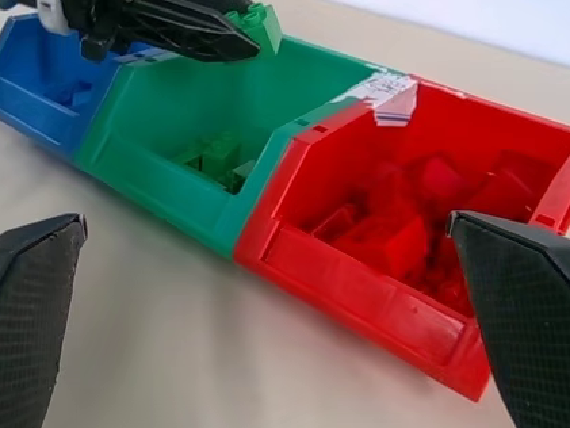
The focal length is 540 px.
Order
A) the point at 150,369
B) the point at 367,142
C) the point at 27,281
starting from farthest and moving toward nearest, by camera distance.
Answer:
the point at 367,142 > the point at 150,369 > the point at 27,281

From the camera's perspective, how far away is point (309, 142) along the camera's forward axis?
0.258 m

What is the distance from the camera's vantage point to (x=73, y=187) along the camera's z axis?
336mm

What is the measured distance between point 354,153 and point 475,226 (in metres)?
0.211

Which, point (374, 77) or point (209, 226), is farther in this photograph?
point (374, 77)

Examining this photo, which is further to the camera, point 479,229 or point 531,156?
point 531,156

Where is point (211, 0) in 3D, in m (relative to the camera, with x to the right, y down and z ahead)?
(-0.043, -0.125, 0.304)

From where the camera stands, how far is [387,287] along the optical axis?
240mm

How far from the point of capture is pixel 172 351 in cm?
24.2

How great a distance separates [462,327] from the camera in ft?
0.734

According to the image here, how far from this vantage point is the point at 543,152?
314mm

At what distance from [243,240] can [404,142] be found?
0.469 ft

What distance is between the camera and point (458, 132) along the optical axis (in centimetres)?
33.7

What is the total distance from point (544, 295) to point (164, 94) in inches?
11.27

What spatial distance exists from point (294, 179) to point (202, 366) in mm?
95

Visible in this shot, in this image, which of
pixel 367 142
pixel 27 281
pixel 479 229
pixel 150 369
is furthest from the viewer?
pixel 367 142

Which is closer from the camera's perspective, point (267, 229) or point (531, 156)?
point (267, 229)

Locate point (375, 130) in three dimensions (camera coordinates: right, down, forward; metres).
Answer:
(0.053, -0.049, 0.316)

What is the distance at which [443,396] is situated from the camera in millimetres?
236

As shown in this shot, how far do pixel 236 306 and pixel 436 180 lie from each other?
0.132 metres

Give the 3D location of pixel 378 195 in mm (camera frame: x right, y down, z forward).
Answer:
(52, -11, 306)

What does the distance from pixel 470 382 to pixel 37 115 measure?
0.282m

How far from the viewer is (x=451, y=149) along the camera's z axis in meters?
0.340
